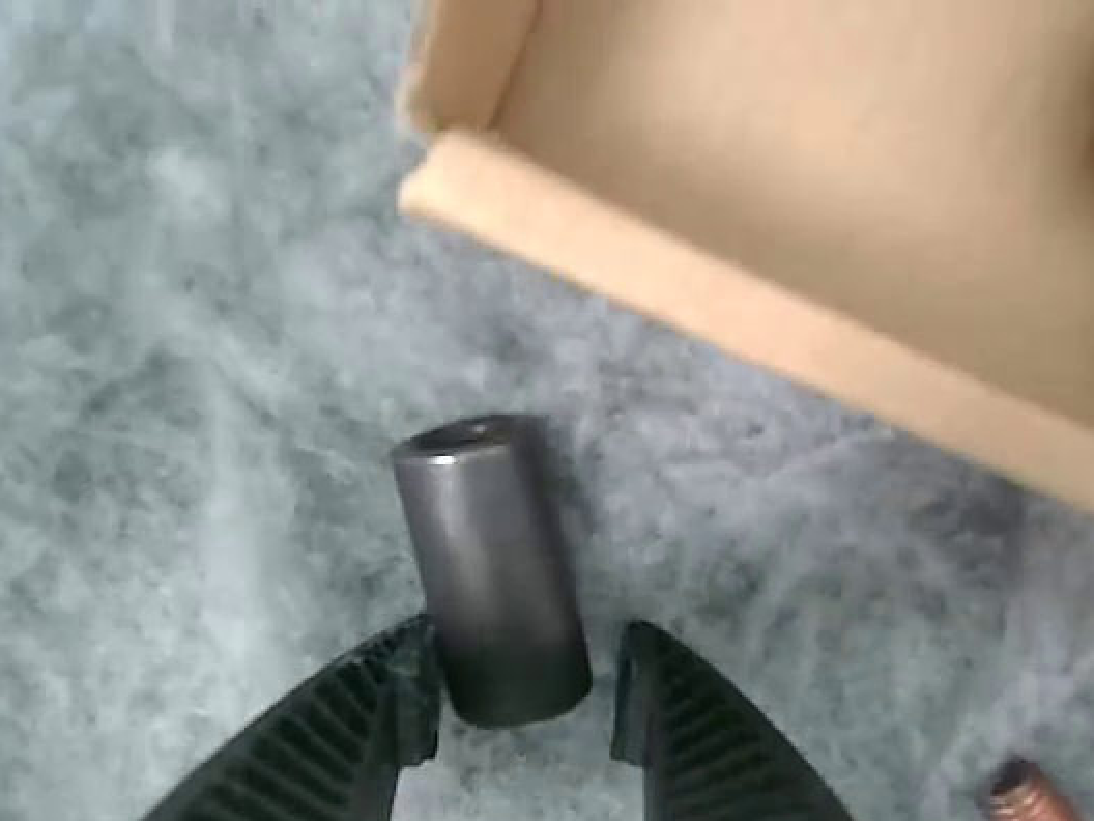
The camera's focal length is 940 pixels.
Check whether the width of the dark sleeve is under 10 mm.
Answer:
no
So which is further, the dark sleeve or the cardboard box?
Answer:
the dark sleeve
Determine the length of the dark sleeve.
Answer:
40 mm
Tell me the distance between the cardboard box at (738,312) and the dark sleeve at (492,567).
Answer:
46 mm
